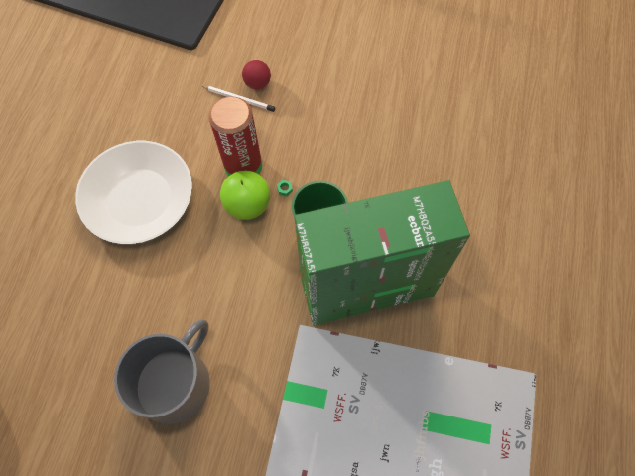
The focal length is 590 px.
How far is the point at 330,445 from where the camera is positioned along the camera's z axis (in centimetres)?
68.9

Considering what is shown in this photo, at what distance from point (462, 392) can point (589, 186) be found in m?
0.344

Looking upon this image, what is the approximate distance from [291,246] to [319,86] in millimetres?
262

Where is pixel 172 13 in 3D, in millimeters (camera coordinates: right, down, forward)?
(-229, -354, 925)

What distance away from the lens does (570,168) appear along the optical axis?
0.827 meters

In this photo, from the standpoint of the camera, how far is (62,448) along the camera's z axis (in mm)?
691

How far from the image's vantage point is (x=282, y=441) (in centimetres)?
69.1

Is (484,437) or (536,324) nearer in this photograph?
(484,437)

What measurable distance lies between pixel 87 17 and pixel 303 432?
0.721m

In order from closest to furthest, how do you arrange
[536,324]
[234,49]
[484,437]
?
[484,437] → [536,324] → [234,49]

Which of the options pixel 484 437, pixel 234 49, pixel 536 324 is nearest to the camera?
pixel 484 437

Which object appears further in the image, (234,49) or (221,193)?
(234,49)

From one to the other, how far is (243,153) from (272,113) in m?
0.142

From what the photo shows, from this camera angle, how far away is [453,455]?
2.242 ft

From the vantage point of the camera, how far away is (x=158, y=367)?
28.42 inches

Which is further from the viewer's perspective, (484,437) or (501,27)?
(501,27)

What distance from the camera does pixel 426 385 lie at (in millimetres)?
714

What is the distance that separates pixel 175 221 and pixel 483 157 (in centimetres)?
43.9

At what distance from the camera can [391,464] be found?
2.232 ft

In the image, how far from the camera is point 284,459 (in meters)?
0.684

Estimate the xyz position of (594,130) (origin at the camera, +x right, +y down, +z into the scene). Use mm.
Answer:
(402, -156, 850)

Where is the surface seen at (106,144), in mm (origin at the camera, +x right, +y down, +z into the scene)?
(-305, -136, 849)

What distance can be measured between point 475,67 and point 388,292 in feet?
1.367
